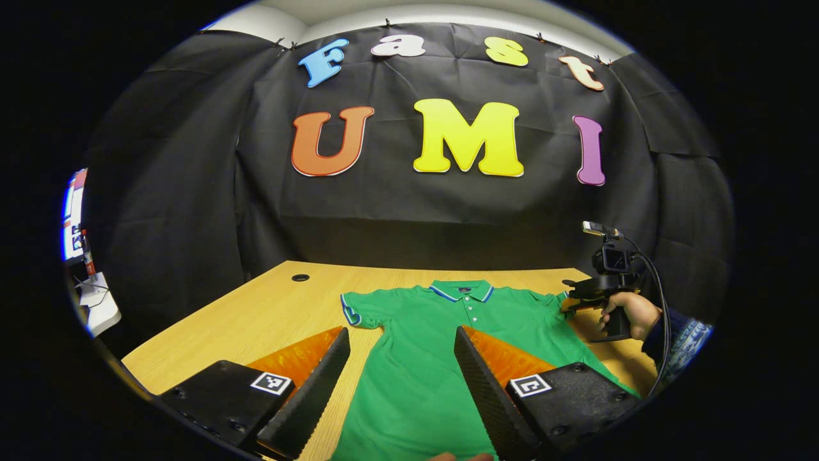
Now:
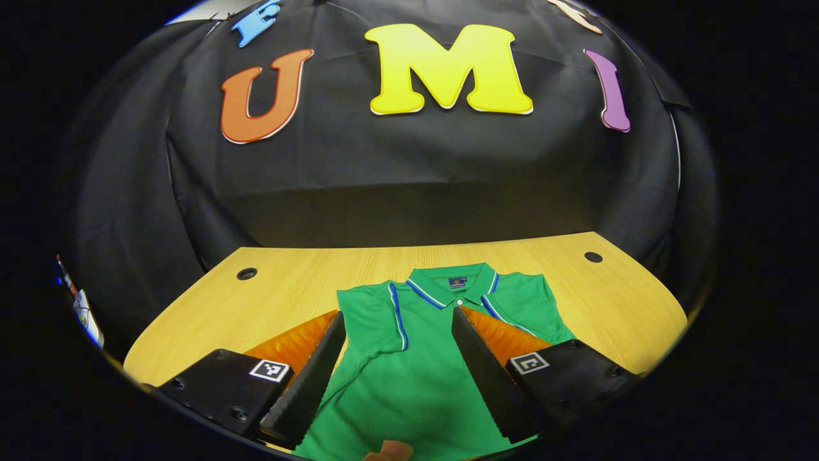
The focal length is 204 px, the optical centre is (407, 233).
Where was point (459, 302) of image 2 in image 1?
[465, 302]
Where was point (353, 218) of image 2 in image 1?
[392, 243]
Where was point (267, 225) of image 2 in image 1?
[318, 241]
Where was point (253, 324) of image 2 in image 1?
[311, 309]
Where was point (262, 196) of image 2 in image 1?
[320, 218]
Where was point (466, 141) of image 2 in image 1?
[474, 196]
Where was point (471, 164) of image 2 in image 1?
[477, 212]
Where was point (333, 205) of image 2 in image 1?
[379, 233]
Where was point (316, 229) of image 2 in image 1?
[361, 249]
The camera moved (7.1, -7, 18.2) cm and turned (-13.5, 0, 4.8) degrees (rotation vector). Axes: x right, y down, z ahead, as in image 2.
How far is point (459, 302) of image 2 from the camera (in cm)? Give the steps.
Match in image 1: (465, 302)
Lens distortion: too large to triangulate
Depth by eye ~ 31.5 cm
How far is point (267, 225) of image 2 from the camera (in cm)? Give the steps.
Match in image 1: (318, 241)
Lens distortion: too large to triangulate
Depth by eye ~ 45.7 cm
